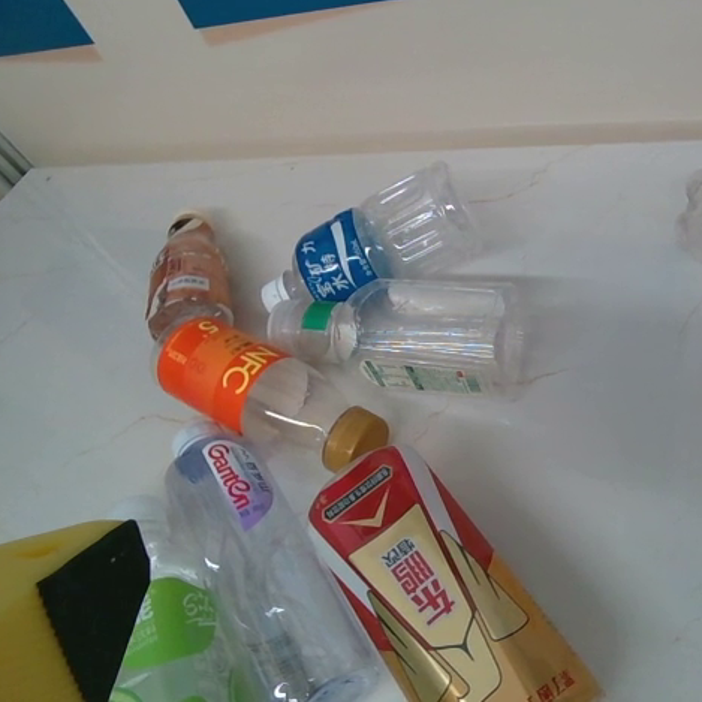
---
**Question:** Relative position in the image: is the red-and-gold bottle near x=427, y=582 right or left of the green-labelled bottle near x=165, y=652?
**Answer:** right

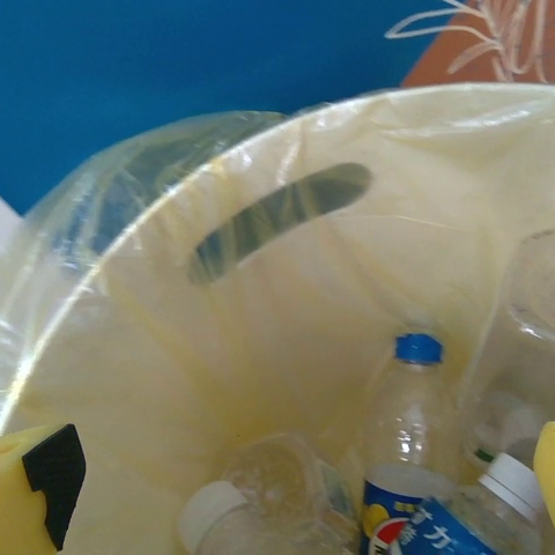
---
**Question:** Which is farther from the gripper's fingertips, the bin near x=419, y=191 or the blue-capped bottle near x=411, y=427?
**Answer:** blue-capped bottle

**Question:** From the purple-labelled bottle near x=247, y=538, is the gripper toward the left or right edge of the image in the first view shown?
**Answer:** right

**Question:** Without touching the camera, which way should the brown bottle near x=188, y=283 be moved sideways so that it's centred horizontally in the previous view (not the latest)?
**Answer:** right

